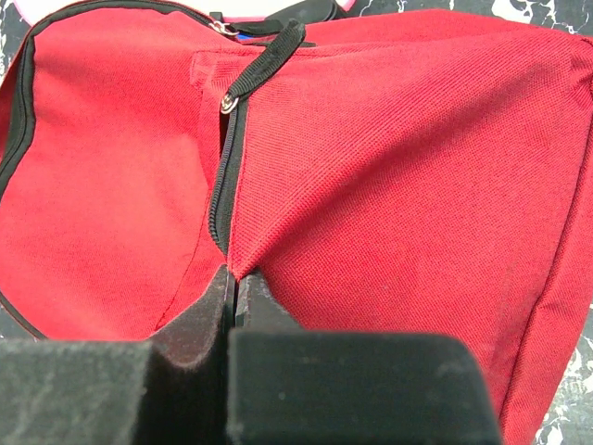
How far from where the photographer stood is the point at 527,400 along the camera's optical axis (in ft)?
0.748

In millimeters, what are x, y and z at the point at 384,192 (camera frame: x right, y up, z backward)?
(35, 12, -166)

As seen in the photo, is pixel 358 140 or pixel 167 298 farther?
pixel 167 298

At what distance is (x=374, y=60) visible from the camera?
0.543 ft

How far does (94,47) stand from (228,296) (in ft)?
0.755

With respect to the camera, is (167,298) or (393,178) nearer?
(393,178)

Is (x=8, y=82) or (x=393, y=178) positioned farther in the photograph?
(x=8, y=82)

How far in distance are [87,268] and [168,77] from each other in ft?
0.477

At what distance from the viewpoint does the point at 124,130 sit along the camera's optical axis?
281mm

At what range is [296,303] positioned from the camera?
0.153m

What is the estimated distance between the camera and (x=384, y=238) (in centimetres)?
16.7

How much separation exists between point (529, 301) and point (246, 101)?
17.6 cm

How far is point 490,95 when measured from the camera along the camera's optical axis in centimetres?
17.5

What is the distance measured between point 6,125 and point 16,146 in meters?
0.018

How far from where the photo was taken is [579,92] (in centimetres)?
21.4

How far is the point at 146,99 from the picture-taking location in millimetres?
260

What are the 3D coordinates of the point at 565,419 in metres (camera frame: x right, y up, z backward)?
(0.186, -0.137, -0.293)

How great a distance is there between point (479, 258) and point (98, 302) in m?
0.238

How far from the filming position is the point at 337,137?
0.150 m

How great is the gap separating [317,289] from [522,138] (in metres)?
0.122

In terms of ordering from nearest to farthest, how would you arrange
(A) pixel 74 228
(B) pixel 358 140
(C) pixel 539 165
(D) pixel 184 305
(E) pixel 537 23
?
1. (B) pixel 358 140
2. (C) pixel 539 165
3. (D) pixel 184 305
4. (A) pixel 74 228
5. (E) pixel 537 23

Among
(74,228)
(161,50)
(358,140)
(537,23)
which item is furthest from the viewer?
(537,23)

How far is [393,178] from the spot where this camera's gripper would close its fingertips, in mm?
73

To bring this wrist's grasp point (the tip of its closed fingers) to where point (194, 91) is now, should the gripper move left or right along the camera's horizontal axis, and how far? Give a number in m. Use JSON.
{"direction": "left", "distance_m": 0.042}

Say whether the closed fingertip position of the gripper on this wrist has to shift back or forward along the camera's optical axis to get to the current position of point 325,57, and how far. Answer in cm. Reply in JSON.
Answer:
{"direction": "forward", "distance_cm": 2.3}

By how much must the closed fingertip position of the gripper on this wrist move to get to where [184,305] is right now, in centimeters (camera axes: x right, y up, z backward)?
(-5.3, -3.6, -11.3)

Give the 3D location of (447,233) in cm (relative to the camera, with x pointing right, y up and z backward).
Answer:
(6.5, -0.5, -18.1)
